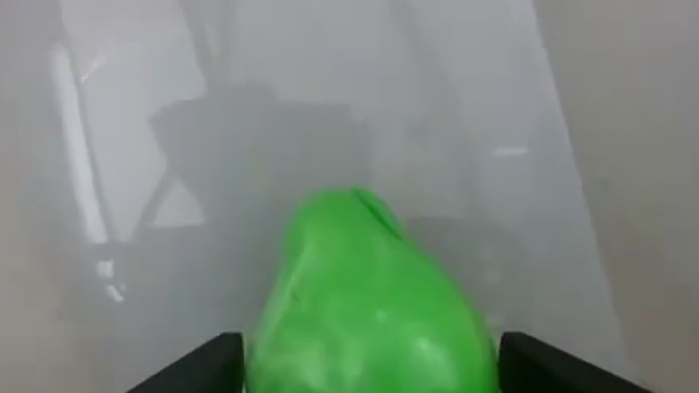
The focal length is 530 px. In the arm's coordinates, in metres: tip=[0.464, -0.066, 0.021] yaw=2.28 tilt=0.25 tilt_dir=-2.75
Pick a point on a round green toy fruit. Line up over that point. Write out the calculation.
Round green toy fruit: at (365, 369)
Going straight down, the gripper lands at: (377, 361)
Error right in the image ≈ -0.007 m
Error up in the image ≈ 0.006 m
Image right, in the arm's axes = (cos(yaw), sin(yaw)) = (cos(2.28), sin(2.28)) = (-0.651, 0.759)
Image up, in the arm's axes = (-sin(yaw), cos(yaw)) = (-0.759, -0.651)
Move = error right × image right + error up × image up = -0.007 × (-0.651, 0.759) + 0.006 × (-0.759, -0.651) = (0.000, -0.009) m
Target = tip + move = (0.464, -0.066) + (0.000, -0.009) = (0.464, -0.075) m
Distance to move = √(0.000² + (-0.009)²) = 0.009 m
Lined up already (within 0.02 m)? 0.009 < 0.02, so yes
